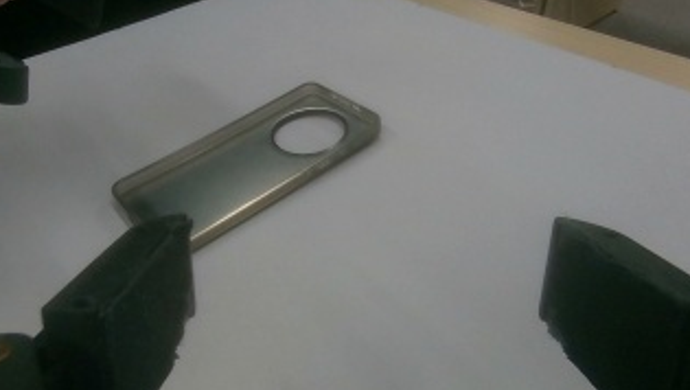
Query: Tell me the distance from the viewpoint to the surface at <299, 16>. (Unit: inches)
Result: 19.2 inches.
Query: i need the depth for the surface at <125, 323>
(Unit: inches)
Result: 2.6 inches.
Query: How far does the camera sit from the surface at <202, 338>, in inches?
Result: 8.4 inches.
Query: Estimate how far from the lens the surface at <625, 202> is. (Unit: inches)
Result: 10.5 inches.
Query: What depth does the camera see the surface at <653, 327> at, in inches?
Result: 2.8 inches.
